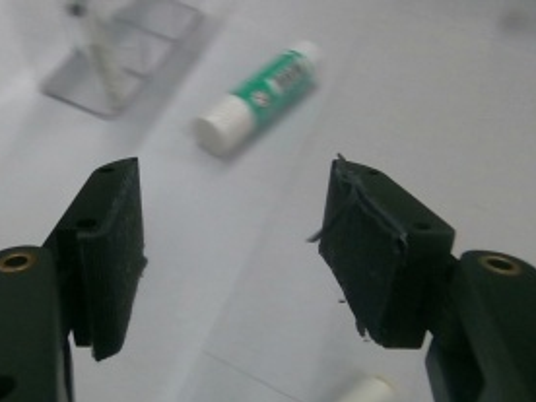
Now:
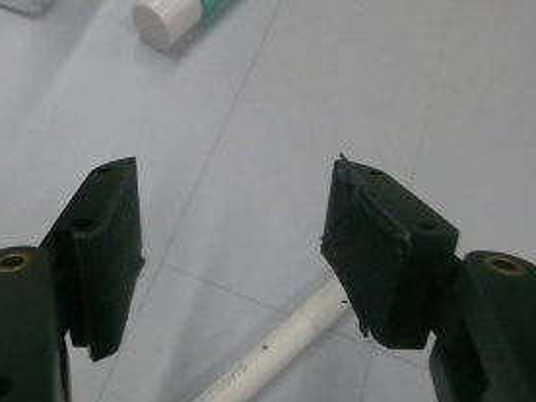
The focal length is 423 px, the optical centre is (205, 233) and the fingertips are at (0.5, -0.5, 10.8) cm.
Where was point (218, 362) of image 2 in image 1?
out of view
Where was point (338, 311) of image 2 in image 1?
out of view
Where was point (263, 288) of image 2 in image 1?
[298, 384]
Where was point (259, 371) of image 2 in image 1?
out of view
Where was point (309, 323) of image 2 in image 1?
out of view
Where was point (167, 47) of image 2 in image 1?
[222, 152]
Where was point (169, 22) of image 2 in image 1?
[225, 129]
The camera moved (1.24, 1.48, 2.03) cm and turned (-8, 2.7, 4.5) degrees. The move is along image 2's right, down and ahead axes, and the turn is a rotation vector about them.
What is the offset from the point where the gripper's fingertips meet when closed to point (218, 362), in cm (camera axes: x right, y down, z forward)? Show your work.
In image 1: out of view, so can't triangulate
Estimated depth: about 16.5 cm
Right of the camera = (x - centre x) * depth / focal length = (218 - 205) * 16.5 / 423 = 0.5 cm
Down from the camera = (y - centre y) * depth / focal length = (362 - 233) * 16.5 / 423 = 5.0 cm
From the fingertips = (right, down, depth) - fingertips = (0.5, 5.0, 16.5) - (0.5, -0.5, 10.8) = (0.0, 5.5, 5.7) cm
Between the fingers? no
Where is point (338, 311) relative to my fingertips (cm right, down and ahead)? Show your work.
In image 1: out of view, so can't triangulate
Estimated depth: about 17.4 cm
Right of the camera = (x - centre x) * depth / focal length = (338 - 205) * 17.4 / 423 = 5.5 cm
Down from the camera = (y - centre y) * depth / focal length = (311 - 233) * 17.4 / 423 = 3.2 cm
From the fingertips = (right, down, depth) - fingertips = (5.5, 3.2, 17.4) - (0.5, -0.5, 10.8) = (5.0, 3.7, 6.6) cm
Between the fingers? no
